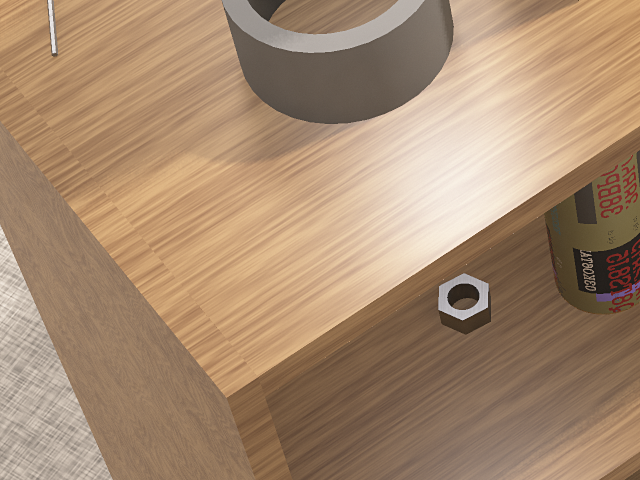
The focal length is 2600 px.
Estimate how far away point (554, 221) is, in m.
1.282
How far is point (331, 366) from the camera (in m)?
1.343
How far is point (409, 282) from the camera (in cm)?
107.0
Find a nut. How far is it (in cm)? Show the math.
Location: (459, 292)
Opposite edges: (464, 273), (464, 333)
Size in the image = 333 - 273 = 60 px
True size ≈ 3.2 cm
Distance from the camera = focal length * true size / size in the image = 2600 * 3.2 / 60 = 138.7 cm
